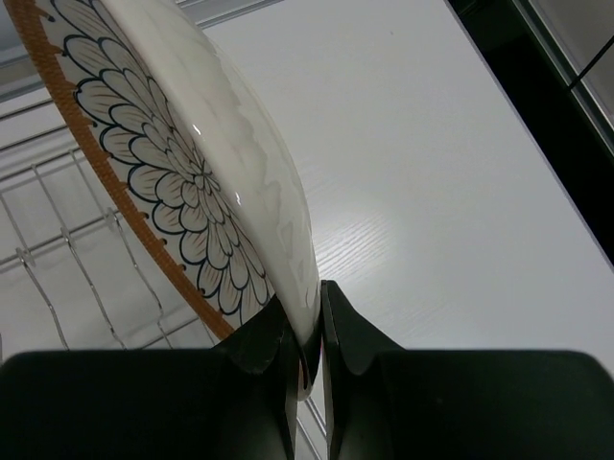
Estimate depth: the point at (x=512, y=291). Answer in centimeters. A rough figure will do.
The point at (x=512, y=291) sits about 39 centimeters away.
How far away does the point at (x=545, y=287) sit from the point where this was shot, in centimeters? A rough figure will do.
Close to 40 centimeters.
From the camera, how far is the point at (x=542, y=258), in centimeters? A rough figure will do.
41 centimeters.
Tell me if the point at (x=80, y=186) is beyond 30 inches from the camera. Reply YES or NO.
NO
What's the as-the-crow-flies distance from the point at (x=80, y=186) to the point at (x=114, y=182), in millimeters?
About 163 millimeters apart.
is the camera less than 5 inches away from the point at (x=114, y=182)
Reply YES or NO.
NO
